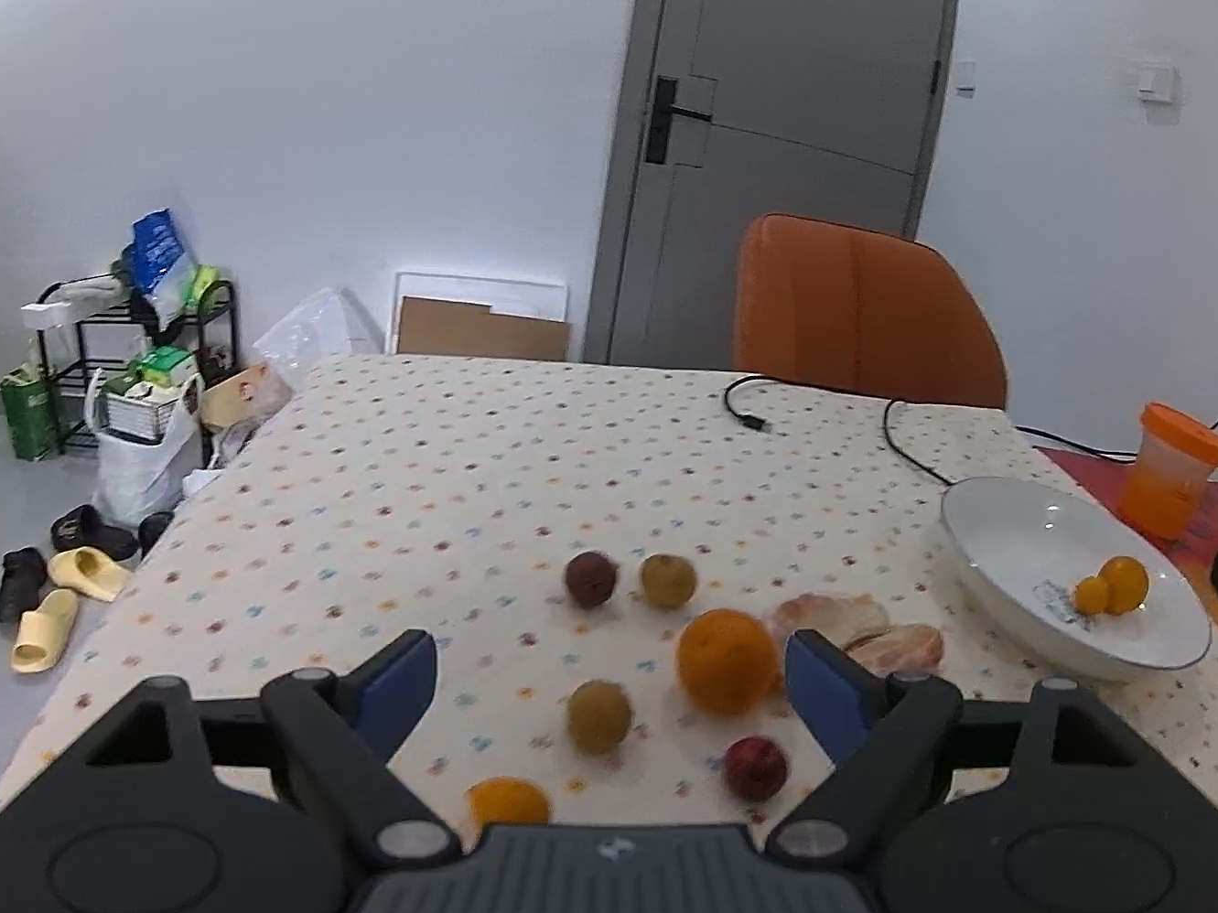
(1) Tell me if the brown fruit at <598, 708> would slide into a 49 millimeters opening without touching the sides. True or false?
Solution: true
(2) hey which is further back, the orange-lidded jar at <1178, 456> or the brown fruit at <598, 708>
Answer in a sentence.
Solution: Checking the orange-lidded jar at <1178, 456> against the brown fruit at <598, 708>, the farther from the camera turns out to be the orange-lidded jar.
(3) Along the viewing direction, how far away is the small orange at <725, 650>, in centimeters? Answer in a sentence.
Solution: The small orange at <725, 650> sits 25.9 centimeters from the camera.
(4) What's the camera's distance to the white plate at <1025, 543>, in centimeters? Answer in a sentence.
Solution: The white plate at <1025, 543> has a depth from the camera of 41.4 centimeters.
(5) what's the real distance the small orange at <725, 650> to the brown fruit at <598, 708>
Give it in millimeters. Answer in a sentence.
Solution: distance from the small orange at <725, 650> to the brown fruit at <598, 708> is roughly 55 millimeters
